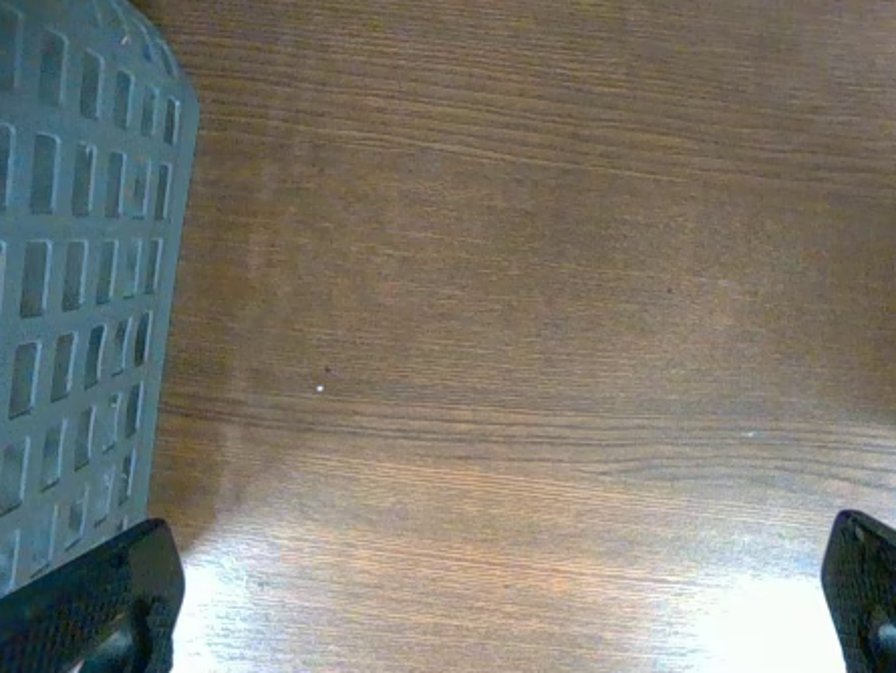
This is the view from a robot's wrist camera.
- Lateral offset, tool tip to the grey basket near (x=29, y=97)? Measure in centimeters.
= left: 15.8
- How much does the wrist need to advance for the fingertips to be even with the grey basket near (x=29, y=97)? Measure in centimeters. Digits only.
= 15.3
